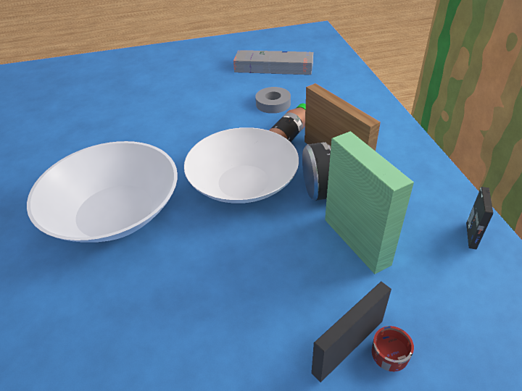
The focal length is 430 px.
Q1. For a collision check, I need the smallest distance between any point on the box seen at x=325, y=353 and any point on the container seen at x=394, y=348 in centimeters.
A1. 1

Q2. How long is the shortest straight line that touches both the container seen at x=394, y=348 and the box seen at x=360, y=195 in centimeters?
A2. 9

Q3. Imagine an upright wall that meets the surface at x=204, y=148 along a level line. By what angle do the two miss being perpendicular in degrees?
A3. 51

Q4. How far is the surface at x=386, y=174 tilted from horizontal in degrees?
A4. 0

